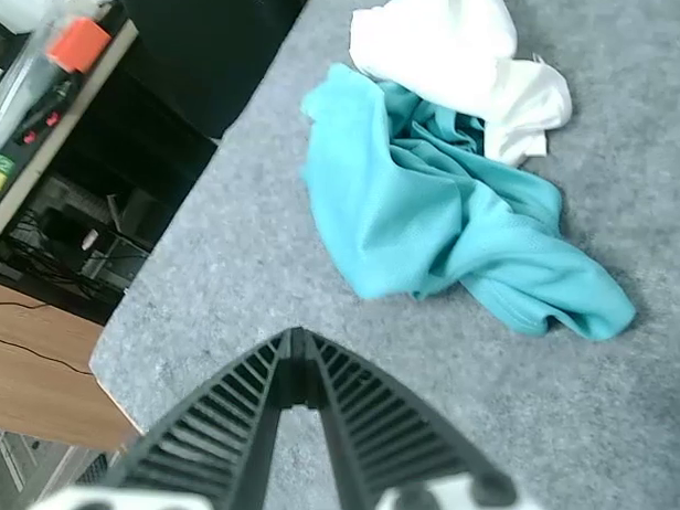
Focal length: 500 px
Operator: Please tell me whether the point at (139, 221) or the pale shelf at (62, 138) is farther from the camera. Reply in plain English.
Robot: The point at (139, 221) is the farther one.
Operator: More than 20 centimetres between the camera and the point at (251, 405)? Reply YES or NO.
Robot: NO
Operator: Determine whether the point at (663, 401) or the point at (216, 300) is closer to the camera. Reply in plain English.
Robot: The point at (663, 401), by the look of it.
Operator: Which object, the point at (609, 53) or the point at (28, 210), has more distance to the camera? Reply in plain English.
Robot: The more distant is the point at (28, 210).
Operator: How far back from the lens is the point at (87, 374)? Give it in cm. Reply in plain English.
Robot: Maybe 135.8 centimetres.
